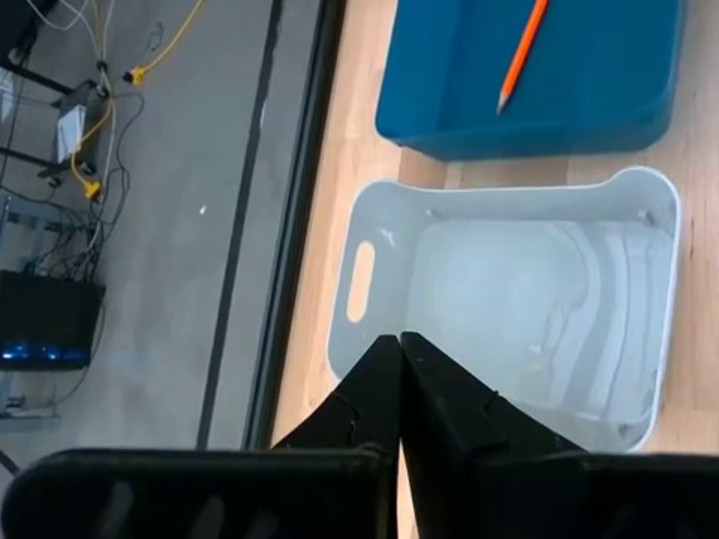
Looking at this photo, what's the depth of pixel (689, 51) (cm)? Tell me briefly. The camera sees pixel (689, 51) at a depth of 29.6 cm.
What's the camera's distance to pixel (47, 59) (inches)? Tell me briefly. The estimated depth of pixel (47, 59) from the camera is 147.3 in.
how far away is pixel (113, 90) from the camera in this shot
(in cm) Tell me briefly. Seen from the camera, pixel (113, 90) lies at a depth of 294.9 cm.
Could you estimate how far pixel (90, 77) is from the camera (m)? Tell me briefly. The z-distance from the camera to pixel (90, 77) is 3.139 m.
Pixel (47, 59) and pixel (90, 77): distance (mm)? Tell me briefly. A string stretched from pixel (47, 59) to pixel (90, 77) would measure 991 mm.
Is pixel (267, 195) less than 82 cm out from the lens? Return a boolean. false
